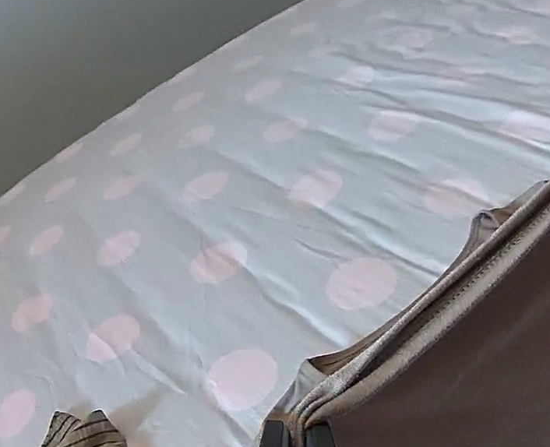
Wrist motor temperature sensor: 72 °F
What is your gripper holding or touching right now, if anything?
My gripper is holding the edge of a brown piece of fabric.

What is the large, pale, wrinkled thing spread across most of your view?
A bedsheet

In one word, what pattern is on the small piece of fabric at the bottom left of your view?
Stripes

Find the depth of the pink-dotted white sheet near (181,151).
0.940 m.

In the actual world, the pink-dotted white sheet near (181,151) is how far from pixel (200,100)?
0.196 m.

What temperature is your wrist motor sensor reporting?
My wrist motor sensor is reporting 72 °F.

